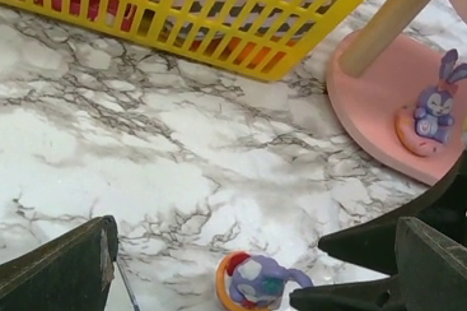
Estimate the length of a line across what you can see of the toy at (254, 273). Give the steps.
True size ≈ 4.6 cm
Endpoints: (241, 252), (276, 308)
Size in the image = √((276 - 241)² + (308 - 252)²) = 66 px
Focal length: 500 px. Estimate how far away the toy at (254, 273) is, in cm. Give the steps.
Depth = focal length · true size / size in the image = 500 · 4.6 / 66 = 34.8 cm
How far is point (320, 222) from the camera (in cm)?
45.9
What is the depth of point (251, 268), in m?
0.33
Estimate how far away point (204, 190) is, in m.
0.42
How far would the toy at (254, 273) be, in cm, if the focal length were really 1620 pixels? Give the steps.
Depth = focal length · true size / size in the image = 1620 · 4.6 / 66 = 112.9 cm
